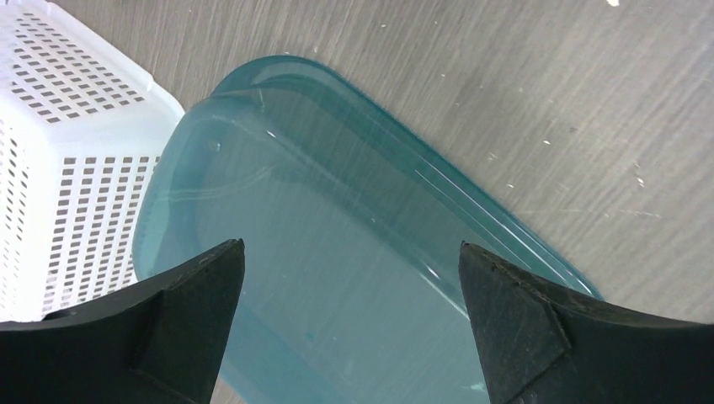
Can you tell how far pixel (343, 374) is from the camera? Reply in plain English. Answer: 341 millimetres or so.
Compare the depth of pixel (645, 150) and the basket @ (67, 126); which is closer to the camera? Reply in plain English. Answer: Pixel (645, 150) is closer.
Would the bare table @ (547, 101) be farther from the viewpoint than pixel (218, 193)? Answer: No
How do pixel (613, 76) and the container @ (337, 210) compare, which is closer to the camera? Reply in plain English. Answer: Pretty sure it's pixel (613, 76).
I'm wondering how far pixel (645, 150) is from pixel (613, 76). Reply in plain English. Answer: 46 millimetres or so.
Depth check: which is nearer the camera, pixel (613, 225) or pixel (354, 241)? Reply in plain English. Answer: Pixel (613, 225) is closer.
